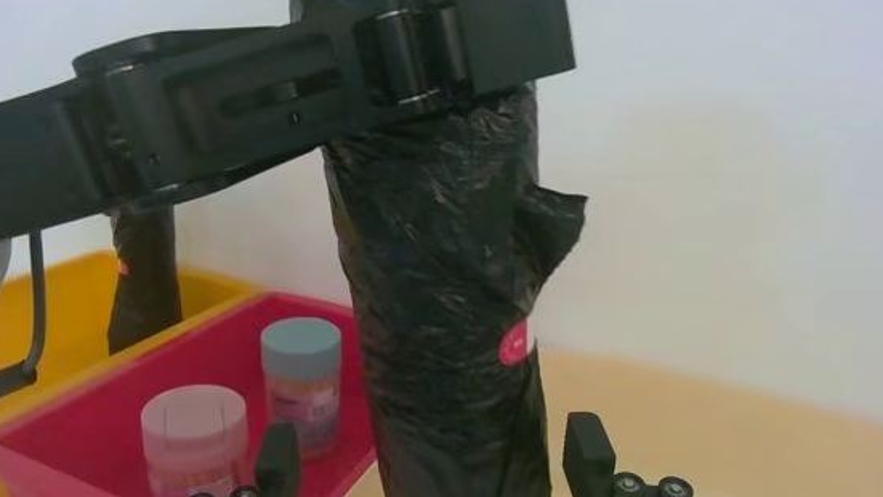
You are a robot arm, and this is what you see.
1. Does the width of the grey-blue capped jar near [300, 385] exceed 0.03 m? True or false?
True
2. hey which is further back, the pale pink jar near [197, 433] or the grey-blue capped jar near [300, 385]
Probably the grey-blue capped jar.
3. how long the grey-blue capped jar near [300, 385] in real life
My estimate is 0.085 m.
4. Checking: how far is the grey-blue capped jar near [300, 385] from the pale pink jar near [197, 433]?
About 0.095 m.
